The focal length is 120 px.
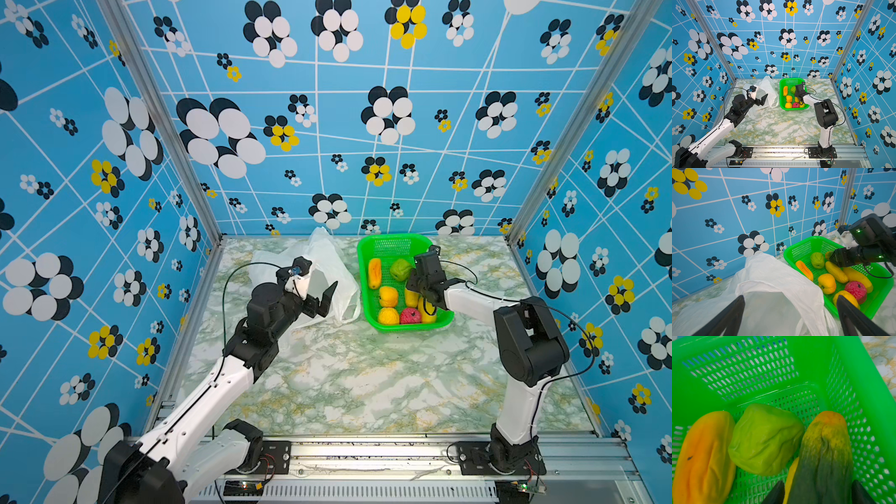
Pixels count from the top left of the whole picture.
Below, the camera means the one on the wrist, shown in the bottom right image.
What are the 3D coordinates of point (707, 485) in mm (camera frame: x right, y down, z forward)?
(-80, 67, 162)

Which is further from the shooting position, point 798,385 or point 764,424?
point 798,385

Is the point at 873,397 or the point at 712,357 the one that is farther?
the point at 712,357

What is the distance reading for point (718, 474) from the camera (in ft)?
0.558

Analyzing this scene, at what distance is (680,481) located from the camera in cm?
16.9

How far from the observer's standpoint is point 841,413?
12.8 cm

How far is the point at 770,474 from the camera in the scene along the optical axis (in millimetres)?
132

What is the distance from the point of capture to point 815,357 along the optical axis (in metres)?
0.155

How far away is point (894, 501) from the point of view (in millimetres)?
66

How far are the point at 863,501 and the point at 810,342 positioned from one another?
0.158 meters

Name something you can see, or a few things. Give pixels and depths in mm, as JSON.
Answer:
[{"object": "green basket", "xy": [877, 403], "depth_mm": 67}]

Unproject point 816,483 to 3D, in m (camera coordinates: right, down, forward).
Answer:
(0.022, 0.039, 0.076)

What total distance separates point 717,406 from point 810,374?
6.43 inches

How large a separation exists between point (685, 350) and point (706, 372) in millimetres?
28

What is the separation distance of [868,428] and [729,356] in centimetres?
18.2

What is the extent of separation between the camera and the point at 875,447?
0.074 m

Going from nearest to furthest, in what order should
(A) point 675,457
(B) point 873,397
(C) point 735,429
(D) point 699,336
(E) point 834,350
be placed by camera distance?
(B) point 873,397 → (E) point 834,350 → (C) point 735,429 → (D) point 699,336 → (A) point 675,457

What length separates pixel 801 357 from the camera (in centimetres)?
16.9
